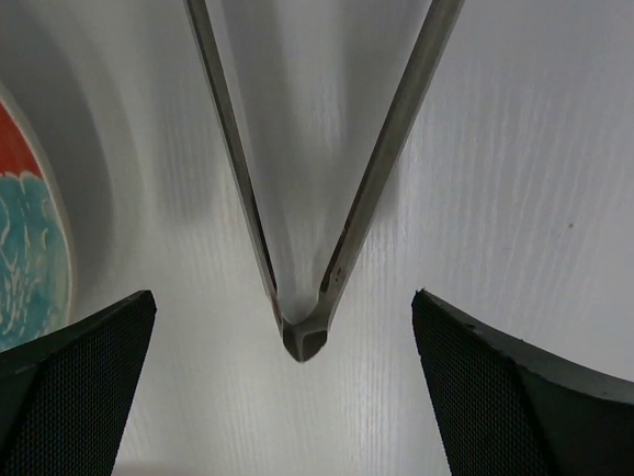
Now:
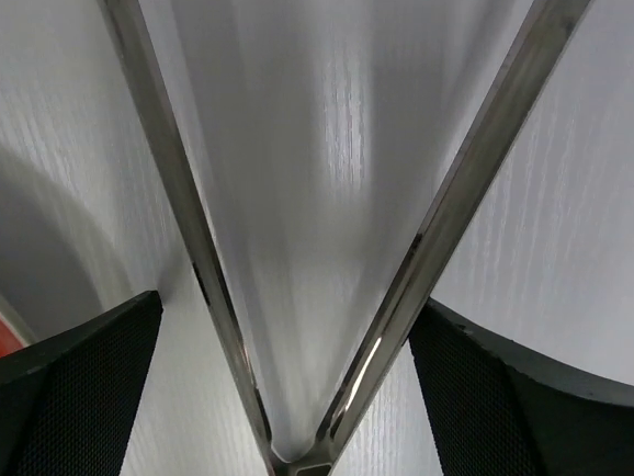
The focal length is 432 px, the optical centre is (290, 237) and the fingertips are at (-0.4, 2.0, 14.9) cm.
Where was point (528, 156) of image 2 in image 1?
out of view
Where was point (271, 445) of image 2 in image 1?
[277, 296]
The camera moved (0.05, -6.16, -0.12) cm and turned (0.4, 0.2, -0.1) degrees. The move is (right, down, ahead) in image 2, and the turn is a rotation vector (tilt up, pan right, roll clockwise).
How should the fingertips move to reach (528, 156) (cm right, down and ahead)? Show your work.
Same point in image 1: out of view, so can't triangulate
Depth by eye ≈ 13.0 cm
Right of the camera = (x - centre x) · depth / focal length = (528 - 290) · 13.0 / 432 = 7.2 cm
Down from the camera = (y - centre y) · depth / focal length = (156 - 237) · 13.0 / 432 = -2.4 cm
Offset = (right, down, depth) - fingertips = (7.2, -2.4, 13.0) - (-0.4, 2.0, 14.9) = (7.6, -4.4, -1.9) cm
Would closing now pinch that exact spot? no
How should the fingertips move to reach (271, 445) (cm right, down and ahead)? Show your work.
Same point in image 1: (277, 296)
Lens distortion: small
With the camera's turn undone = (277, 296) rotated by (-0.4, -0.2, 0.1) degrees = (275, 299)
Shift in y = 299 - 445 = -146 px
Pixels from centre = 299 - 237 = 62 px
Depth = (focal length · move down - pixels from centre · move ahead) / shift = (432 · (-6.16) - 62 · (-0.12)) / (-146) = (-2661.12 - (-7.44)) / (-146) = -2653.68 / (-146) = 18.2 cm
Right of the camera = (x - centre x) · depth / focal length = (271 - 290) · 18.2 / 432 = -0.8 cm
Down from the camera = (y - centre y) · depth / focal length = (445 - 237) · 18.2 / 432 = 8.8 cm
Offset = (right, down, depth) - fingertips = (-0.8, 8.8, 18.2) - (-0.4, 2.0, 14.9) = (-0.4, 6.8, 3.3) cm
Would closing now pinch that exact spot? no
